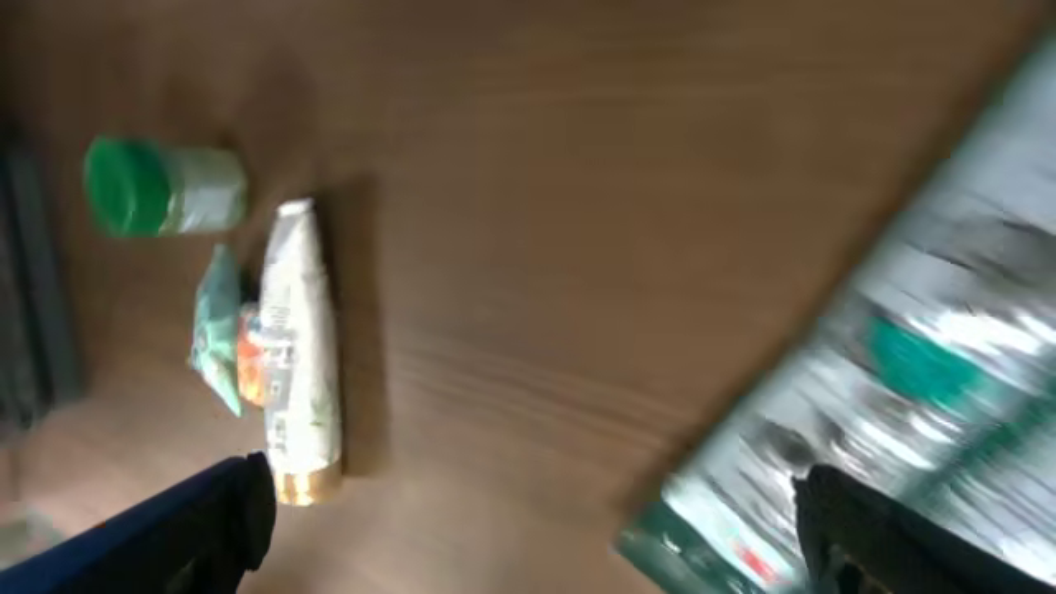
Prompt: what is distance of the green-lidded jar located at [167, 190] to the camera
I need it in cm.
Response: 36.5 cm

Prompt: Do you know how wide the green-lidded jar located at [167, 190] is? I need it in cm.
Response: 6.2 cm

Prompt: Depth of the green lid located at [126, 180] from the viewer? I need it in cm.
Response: 35.2 cm

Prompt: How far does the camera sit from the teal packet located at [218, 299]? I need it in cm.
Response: 40.4 cm

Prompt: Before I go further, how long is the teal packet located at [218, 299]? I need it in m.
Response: 0.111 m

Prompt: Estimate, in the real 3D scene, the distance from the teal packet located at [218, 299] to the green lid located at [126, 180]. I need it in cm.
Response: 10.0 cm

